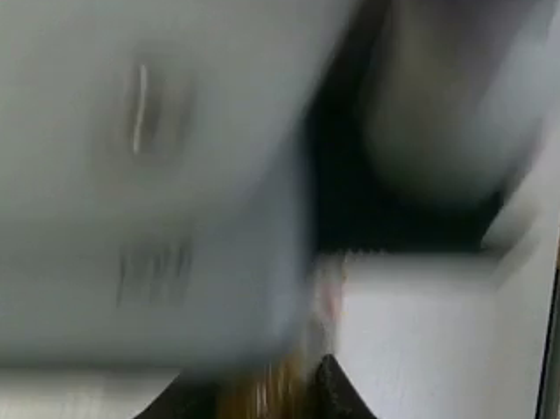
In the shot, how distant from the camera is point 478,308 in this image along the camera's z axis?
364 mm

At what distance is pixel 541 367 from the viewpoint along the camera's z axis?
1.194 ft

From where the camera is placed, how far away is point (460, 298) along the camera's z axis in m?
0.363

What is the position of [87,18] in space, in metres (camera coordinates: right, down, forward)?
(-0.015, -0.015, 0.057)

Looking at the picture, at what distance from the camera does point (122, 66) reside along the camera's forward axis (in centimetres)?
5.8

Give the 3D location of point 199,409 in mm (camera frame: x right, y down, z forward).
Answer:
(-13, 33, 113)

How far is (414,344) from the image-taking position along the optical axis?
0.354m

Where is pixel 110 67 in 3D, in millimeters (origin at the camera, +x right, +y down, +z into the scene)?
(-14, -11, 58)

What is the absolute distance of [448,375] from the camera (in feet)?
1.161

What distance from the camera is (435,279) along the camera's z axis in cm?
36.3

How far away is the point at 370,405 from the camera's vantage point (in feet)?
1.129

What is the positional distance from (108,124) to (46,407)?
0.957 ft

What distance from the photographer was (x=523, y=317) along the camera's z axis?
368 mm
